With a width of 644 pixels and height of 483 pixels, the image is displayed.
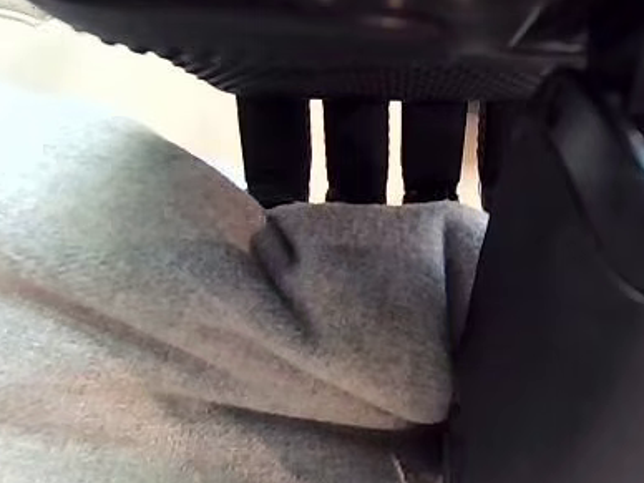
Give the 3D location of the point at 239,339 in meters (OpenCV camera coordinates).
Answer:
(-0.011, 0.014, 0.073)

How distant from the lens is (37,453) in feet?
0.263

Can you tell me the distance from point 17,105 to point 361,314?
67 mm

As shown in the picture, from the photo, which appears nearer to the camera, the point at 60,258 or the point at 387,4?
the point at 387,4

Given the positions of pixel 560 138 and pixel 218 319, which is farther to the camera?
pixel 218 319

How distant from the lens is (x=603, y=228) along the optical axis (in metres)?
0.047

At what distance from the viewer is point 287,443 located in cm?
8.3

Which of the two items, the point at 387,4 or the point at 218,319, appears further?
the point at 218,319

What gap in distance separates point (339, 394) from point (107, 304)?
3.5 centimetres

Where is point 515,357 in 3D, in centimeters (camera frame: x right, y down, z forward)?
(2.4, 1.5, 6.0)

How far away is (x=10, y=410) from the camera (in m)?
0.079

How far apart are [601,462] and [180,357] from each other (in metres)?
0.058

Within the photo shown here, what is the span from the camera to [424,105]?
0.098m

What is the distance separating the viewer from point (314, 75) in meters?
0.070

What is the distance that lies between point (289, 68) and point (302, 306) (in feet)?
0.110

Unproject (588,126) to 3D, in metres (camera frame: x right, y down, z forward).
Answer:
(0.027, -0.012, 0.047)

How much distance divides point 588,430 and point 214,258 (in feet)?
0.176

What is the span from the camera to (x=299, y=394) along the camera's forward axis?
7.6 centimetres

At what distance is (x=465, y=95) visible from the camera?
2.85 inches

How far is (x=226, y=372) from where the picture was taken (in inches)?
3.00

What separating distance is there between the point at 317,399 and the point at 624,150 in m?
0.055
